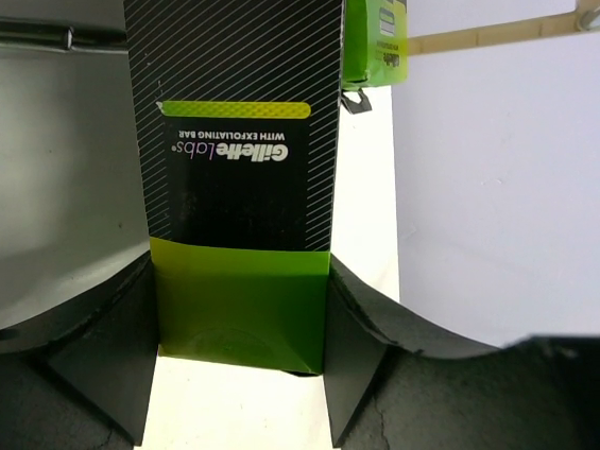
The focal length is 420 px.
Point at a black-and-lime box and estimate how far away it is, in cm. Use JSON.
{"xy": [235, 20], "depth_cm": 9.7}
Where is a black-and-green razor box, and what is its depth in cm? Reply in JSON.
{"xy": [374, 41], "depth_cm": 22.1}
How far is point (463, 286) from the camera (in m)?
0.69
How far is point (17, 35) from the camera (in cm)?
14.0
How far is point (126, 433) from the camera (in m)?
0.09
